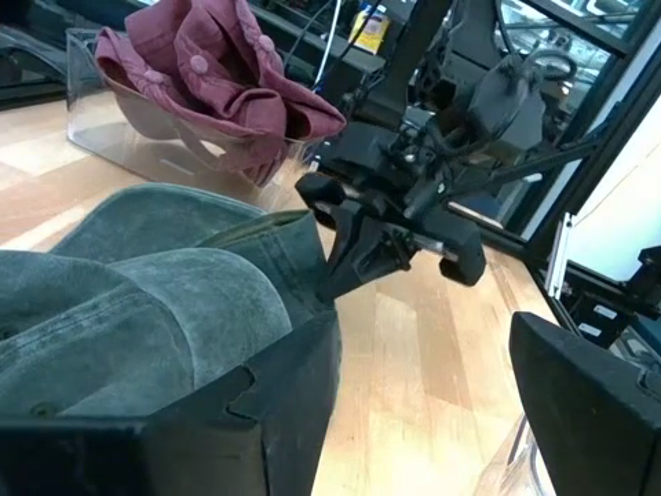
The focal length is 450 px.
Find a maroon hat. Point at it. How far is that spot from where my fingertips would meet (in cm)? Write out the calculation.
Where the fingertips would meet: pixel (416, 330), depth ≈ 11.0 cm
Maroon hat: pixel (197, 59), depth ≈ 43.7 cm
Ahead = object depth - fingertip depth = 43.7 - 11.0 = 32.7 cm
Right of the fingertips ≈ -18.5 cm
Down from the fingertips ≈ -20.9 cm
Straight-line distance = sqrt(ahead^2 + right^2 + down^2) = sqrt(32.7^2 + (-18.5)^2 + (-20.9)^2) = 43.0 cm
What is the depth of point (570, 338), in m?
0.088
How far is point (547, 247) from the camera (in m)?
0.804
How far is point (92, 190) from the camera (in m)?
0.426
